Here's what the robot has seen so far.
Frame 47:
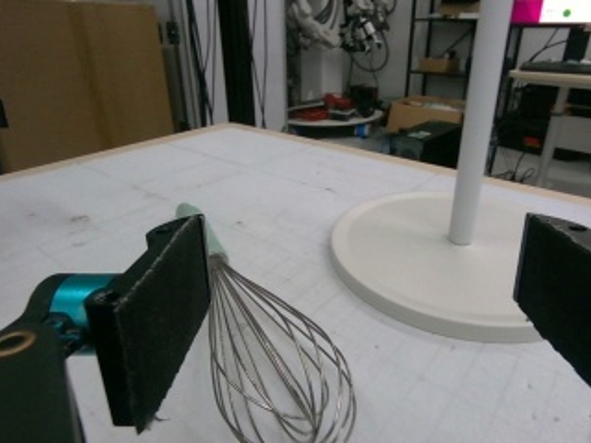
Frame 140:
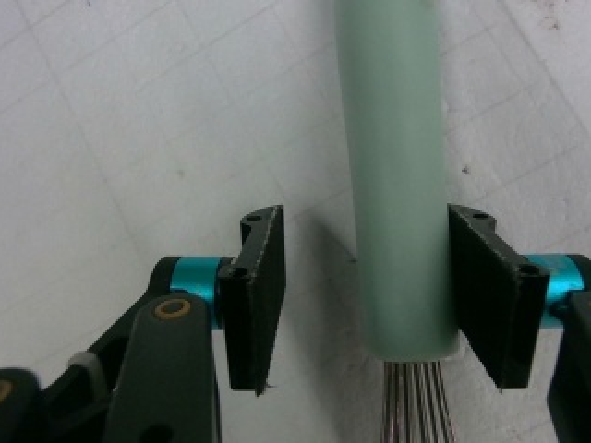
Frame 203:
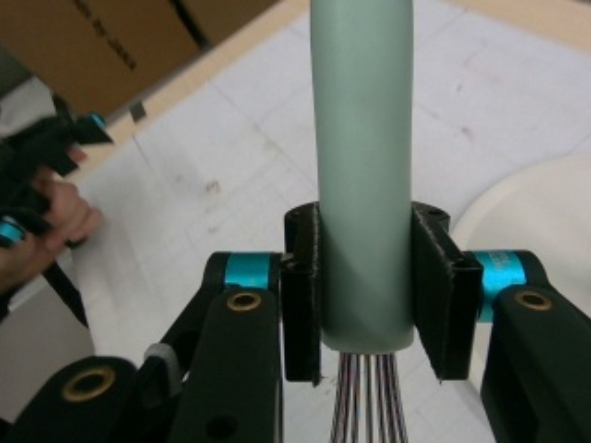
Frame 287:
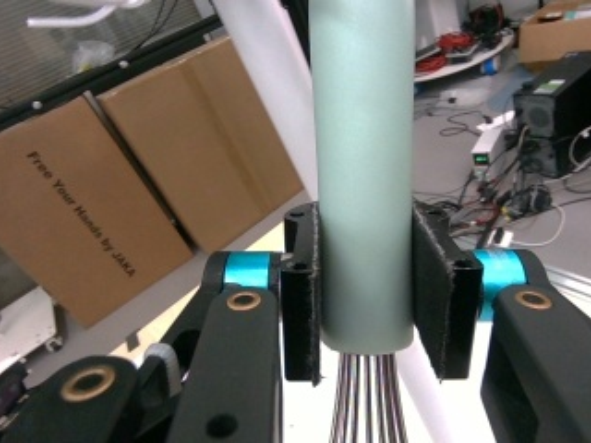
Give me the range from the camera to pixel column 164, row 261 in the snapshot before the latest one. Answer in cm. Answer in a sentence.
Pixel column 164, row 261 in the snapshot before the latest one lies at roughly 39.5 centimeters from the camera.
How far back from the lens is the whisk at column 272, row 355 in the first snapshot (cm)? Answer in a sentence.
Looking through the camera, the whisk at column 272, row 355 in the first snapshot is about 23.2 centimeters away.
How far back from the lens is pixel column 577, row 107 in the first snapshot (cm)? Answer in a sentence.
Seen from the camera, pixel column 577, row 107 in the first snapshot lies at a depth of 218.2 centimeters.
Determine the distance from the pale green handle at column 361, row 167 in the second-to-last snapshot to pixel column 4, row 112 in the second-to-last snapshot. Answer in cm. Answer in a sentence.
A straight line from the pale green handle at column 361, row 167 in the second-to-last snapshot to pixel column 4, row 112 in the second-to-last snapshot would be 270.9 centimeters long.
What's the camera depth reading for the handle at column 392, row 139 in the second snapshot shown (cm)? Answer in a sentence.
Looking through the camera, the handle at column 392, row 139 in the second snapshot shown is about 7.8 centimeters away.
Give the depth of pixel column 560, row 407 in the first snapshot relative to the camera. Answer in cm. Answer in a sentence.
From the lens, pixel column 560, row 407 in the first snapshot is about 19.1 centimeters away.
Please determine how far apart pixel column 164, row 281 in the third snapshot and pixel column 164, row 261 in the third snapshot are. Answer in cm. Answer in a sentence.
The real-world distance between pixel column 164, row 281 in the third snapshot and pixel column 164, row 261 in the third snapshot is approximately 2.3 centimeters.
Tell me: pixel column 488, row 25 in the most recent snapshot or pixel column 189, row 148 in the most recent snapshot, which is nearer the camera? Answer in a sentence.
From the camera's viewpoint, the closer of pixel column 488, row 25 in the most recent snapshot and pixel column 189, row 148 in the most recent snapshot is pixel column 189, row 148 in the most recent snapshot.
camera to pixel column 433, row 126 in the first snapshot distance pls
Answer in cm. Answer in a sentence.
Relative to the camera, pixel column 433, row 126 in the first snapshot sits at a depth of 184.6 centimeters.
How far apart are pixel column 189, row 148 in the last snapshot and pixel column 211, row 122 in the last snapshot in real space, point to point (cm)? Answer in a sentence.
Taking depth into account, pixel column 189, row 148 in the last snapshot and pixel column 211, row 122 in the last snapshot are 16.4 centimeters apart.
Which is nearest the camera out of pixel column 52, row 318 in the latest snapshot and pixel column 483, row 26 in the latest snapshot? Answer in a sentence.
Comparing pixel column 52, row 318 in the latest snapshot with pixel column 483, row 26 in the latest snapshot, the nearer to the camera is pixel column 52, row 318 in the latest snapshot.
